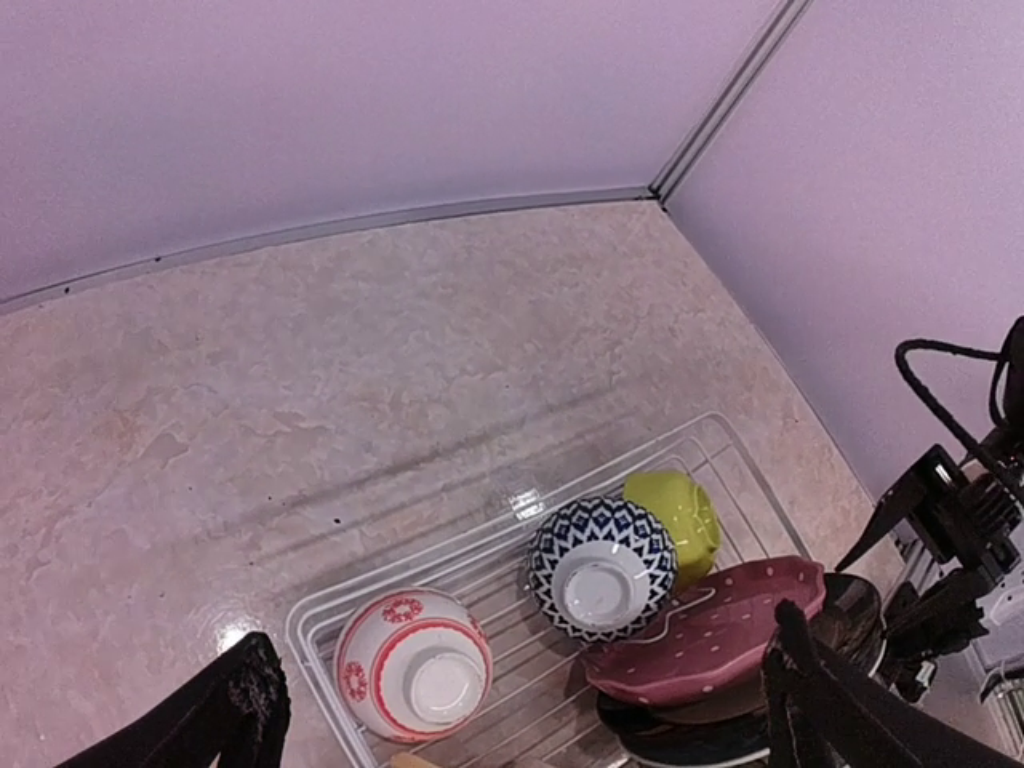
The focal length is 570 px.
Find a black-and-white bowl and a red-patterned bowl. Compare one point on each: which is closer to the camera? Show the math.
Black-and-white bowl: pixel (602, 552), depth ≈ 36.9 cm
Red-patterned bowl: pixel (413, 672), depth ≈ 30.1 cm
Comparison: 30.1 < 36.9
Closer to the camera: red-patterned bowl
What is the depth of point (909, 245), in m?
0.63
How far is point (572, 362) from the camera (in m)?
0.61
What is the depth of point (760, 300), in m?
0.86
